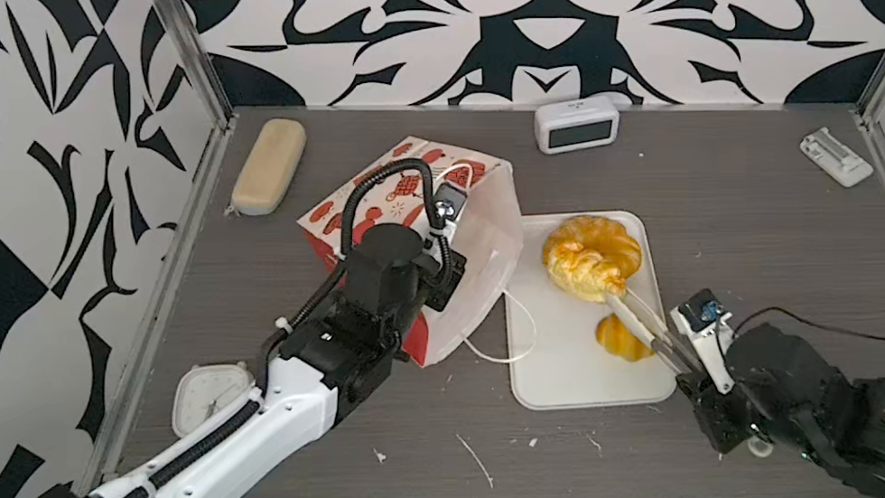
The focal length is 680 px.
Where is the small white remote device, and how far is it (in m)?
(833, 157), 1.149 m
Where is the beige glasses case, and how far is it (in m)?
(274, 147), 1.123 m
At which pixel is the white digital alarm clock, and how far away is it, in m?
(562, 126), 1.124 m
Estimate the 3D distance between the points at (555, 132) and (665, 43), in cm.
25.3
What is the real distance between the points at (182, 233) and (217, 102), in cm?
25.1
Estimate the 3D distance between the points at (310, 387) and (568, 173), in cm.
66.8
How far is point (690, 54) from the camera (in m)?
1.197
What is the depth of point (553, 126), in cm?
111.6
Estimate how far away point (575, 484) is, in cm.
82.7
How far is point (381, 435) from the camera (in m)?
0.871
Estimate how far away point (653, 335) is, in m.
0.771
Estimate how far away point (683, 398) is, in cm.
89.2
